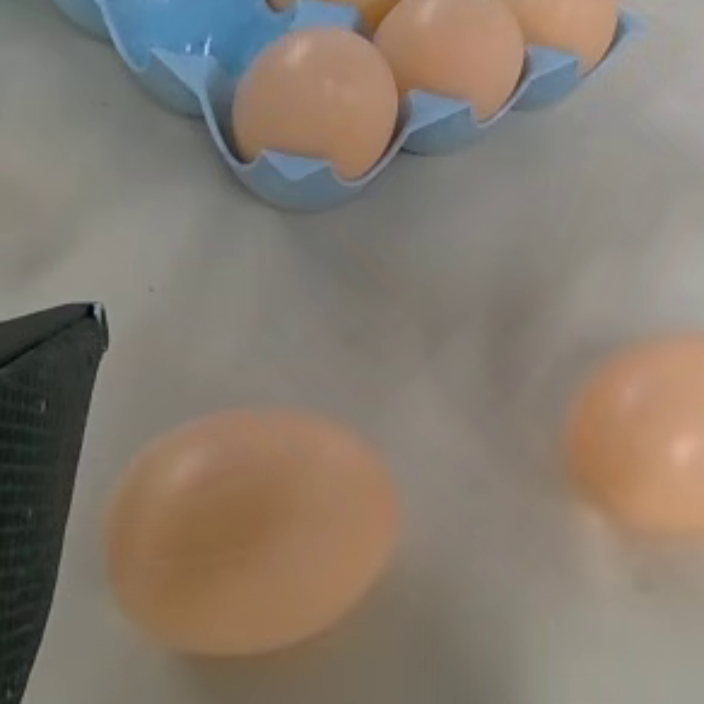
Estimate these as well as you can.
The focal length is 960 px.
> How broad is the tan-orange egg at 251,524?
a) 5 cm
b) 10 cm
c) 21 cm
a
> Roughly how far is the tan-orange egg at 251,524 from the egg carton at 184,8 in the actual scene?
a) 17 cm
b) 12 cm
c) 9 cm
a
